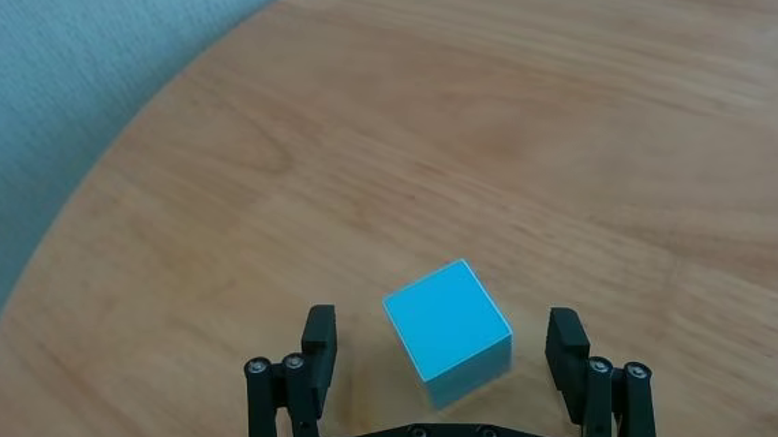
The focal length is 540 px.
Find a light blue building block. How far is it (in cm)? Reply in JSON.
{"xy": [456, 335], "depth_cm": 16.0}
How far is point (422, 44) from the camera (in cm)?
29.8
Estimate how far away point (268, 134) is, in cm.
27.0
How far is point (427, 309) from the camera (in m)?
0.166
